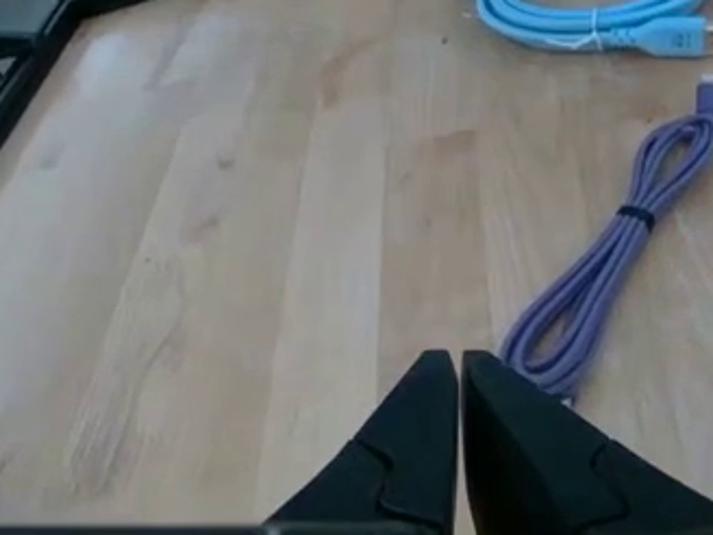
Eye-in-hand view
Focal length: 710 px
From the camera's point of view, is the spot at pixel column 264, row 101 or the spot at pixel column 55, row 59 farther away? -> the spot at pixel column 55, row 59
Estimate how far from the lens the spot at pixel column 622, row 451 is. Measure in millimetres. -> roughly 72 mm
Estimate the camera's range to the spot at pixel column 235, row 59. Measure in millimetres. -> roughly 505 mm
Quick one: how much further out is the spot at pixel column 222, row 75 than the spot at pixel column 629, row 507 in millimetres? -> roughly 435 mm
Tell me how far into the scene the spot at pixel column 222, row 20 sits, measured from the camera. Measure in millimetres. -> roughly 553 mm
